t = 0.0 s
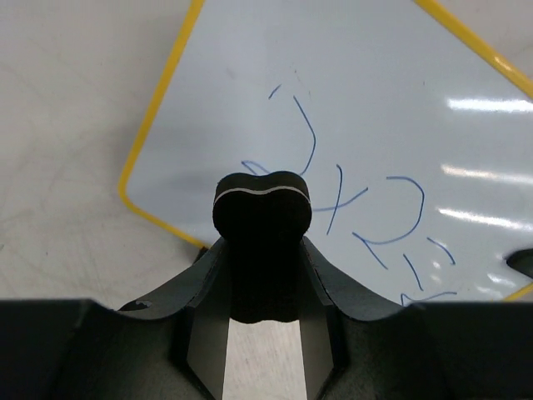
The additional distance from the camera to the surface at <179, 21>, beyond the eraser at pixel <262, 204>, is 152 millimeters.
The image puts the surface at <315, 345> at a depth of 95 millimeters.
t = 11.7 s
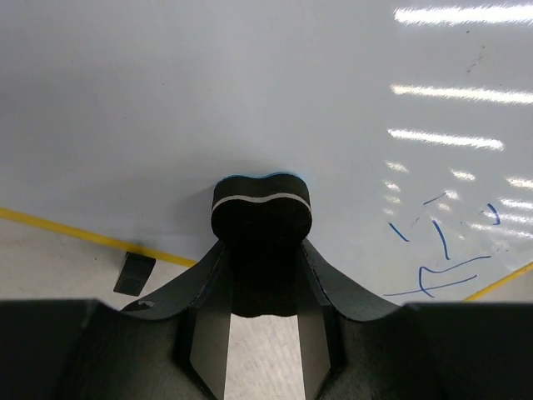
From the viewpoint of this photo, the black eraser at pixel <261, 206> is 116 millimeters away.
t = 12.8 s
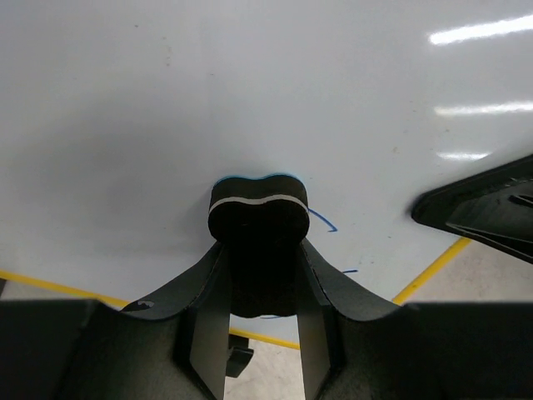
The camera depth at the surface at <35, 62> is 98 millimeters.
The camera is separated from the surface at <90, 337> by 33 millimeters.
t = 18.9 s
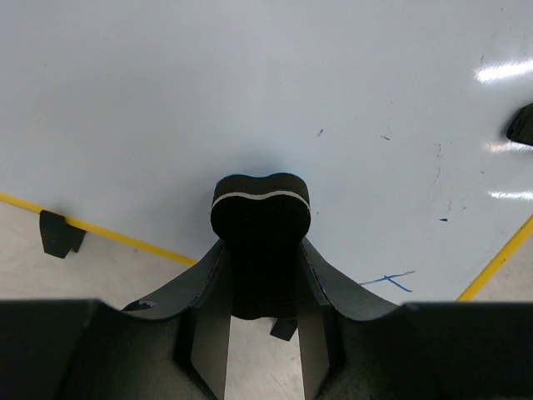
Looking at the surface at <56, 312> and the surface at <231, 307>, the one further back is the surface at <231, 307>.
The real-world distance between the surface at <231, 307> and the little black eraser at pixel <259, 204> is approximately 38 millimeters.
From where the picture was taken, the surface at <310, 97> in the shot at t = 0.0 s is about 195 millimeters away.
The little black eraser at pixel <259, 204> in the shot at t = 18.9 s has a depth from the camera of 119 millimeters.
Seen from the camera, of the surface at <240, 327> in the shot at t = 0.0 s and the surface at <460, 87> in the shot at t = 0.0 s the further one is the surface at <240, 327> in the shot at t = 0.0 s.
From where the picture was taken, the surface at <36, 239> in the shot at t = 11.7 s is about 159 millimeters away.
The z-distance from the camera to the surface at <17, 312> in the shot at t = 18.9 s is 35 millimeters.
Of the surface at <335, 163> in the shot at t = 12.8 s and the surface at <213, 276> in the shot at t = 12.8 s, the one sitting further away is the surface at <335, 163> in the shot at t = 12.8 s.
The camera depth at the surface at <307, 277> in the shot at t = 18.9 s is 97 millimeters.
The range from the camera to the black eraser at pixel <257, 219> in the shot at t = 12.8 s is 123 millimeters.
